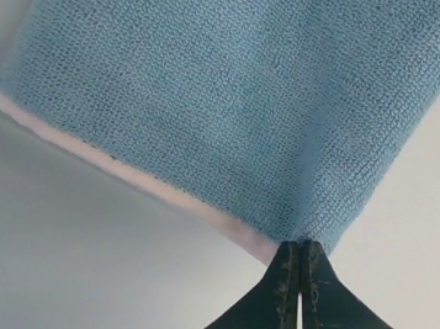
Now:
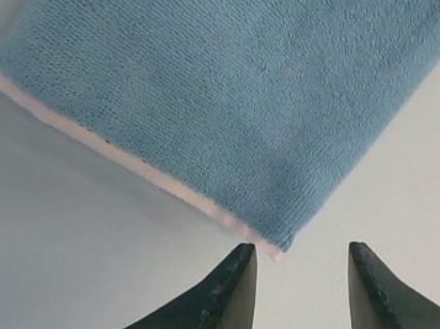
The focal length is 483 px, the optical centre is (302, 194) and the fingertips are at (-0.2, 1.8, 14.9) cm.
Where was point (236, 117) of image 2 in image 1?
[254, 121]
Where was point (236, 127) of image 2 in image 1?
[255, 133]
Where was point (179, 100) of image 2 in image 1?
[189, 107]
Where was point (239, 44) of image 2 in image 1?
[249, 40]
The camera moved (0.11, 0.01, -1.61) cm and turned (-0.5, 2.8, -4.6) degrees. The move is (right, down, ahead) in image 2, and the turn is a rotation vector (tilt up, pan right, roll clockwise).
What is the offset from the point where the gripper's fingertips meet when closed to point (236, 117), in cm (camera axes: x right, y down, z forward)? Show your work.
In image 1: (254, 121)
Lens distortion: small
With the camera's turn undone = (254, 121) rotated by (0.5, -2.8, 4.6) degrees = (236, 112)
Shift in y = 112 - 117 = -5 px, too small to triangulate
Estimated depth ≈ 17.7 cm
Right of the camera = (x - centre x) * depth / focal length = (236 - 302) * 17.7 / 483 = -2.4 cm
Down from the camera = (y - centre y) * depth / focal length = (117 - 194) * 17.7 / 483 = -2.8 cm
Offset = (right, down, depth) - fingertips = (-2.4, -2.8, 17.7) - (-0.2, 1.8, 14.9) = (-2.2, -4.6, 2.8) cm
Between the fingers? no
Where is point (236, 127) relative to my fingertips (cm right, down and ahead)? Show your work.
In image 1: (255, 133)
Lens distortion: small
With the camera's turn undone = (255, 133) rotated by (0.5, -2.8, 4.6) degrees = (236, 124)
Shift in y = 124 - 127 = -3 px, too small to triangulate
Estimated depth ≈ 17.9 cm
Right of the camera = (x - centre x) * depth / focal length = (236 - 302) * 17.9 / 483 = -2.4 cm
Down from the camera = (y - centre y) * depth / focal length = (127 - 194) * 17.9 / 483 = -2.5 cm
Offset = (right, down, depth) - fingertips = (-2.4, -2.5, 17.9) - (-0.2, 1.8, 14.9) = (-2.2, -4.3, 3.0) cm
Between the fingers? no
